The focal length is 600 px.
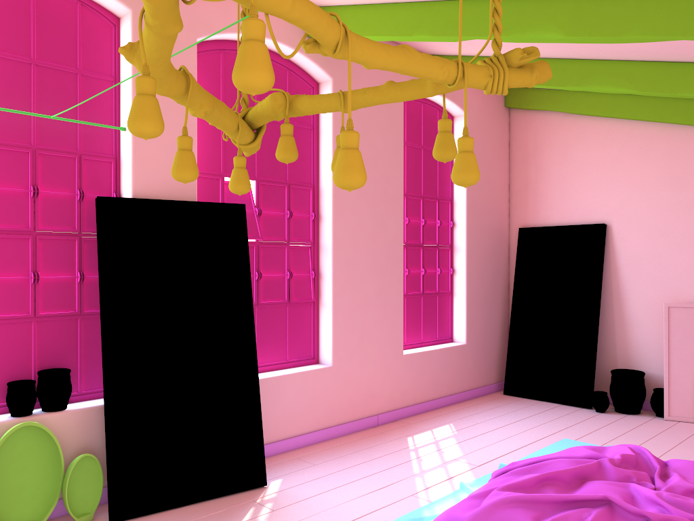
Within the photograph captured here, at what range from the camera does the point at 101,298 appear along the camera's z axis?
13.7 ft

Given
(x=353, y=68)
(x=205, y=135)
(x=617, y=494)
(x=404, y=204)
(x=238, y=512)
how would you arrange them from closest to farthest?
1. (x=617, y=494)
2. (x=238, y=512)
3. (x=205, y=135)
4. (x=353, y=68)
5. (x=404, y=204)

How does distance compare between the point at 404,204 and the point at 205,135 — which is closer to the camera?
the point at 205,135

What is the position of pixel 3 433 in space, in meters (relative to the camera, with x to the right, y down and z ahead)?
(-2.20, 1.06, 3.86)

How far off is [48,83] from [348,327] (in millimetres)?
3384

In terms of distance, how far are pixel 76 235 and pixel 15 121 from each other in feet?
2.83

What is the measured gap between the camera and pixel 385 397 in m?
6.48

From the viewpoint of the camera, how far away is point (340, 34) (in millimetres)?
1766

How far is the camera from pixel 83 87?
14.5 ft

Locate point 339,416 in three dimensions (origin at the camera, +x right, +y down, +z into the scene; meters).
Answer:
(-0.08, 1.49, 5.99)

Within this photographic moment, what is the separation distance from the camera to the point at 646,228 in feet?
23.0

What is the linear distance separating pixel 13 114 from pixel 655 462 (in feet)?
15.9

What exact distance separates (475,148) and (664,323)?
3031mm

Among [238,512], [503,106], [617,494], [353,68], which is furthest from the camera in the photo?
[503,106]

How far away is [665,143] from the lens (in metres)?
6.87

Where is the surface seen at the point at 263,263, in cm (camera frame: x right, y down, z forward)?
(-77, -4, 558)

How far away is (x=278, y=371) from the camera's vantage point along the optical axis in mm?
5627

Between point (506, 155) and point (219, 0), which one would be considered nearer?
point (219, 0)

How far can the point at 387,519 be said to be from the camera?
4030 mm

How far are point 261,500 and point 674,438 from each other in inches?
163

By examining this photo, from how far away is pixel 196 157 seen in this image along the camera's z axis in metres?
4.83

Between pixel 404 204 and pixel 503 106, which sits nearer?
pixel 404 204

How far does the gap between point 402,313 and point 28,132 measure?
4052 millimetres
